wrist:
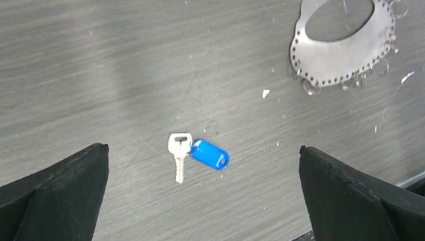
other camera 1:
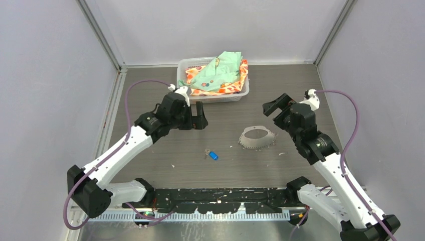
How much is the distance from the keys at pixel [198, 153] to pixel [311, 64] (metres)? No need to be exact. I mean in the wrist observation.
roughly 0.17 metres
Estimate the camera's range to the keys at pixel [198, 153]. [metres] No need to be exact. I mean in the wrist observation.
The depth is 0.34 metres.
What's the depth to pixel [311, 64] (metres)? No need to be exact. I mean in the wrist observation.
I'd estimate 0.39 metres.
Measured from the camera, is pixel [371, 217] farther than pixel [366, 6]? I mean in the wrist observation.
No
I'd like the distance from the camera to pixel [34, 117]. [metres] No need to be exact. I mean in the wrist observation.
It's roughly 0.28 metres from the lens.
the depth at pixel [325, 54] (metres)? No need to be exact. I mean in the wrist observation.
0.39 metres.
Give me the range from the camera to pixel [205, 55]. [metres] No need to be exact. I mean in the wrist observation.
About 0.33 metres from the camera.
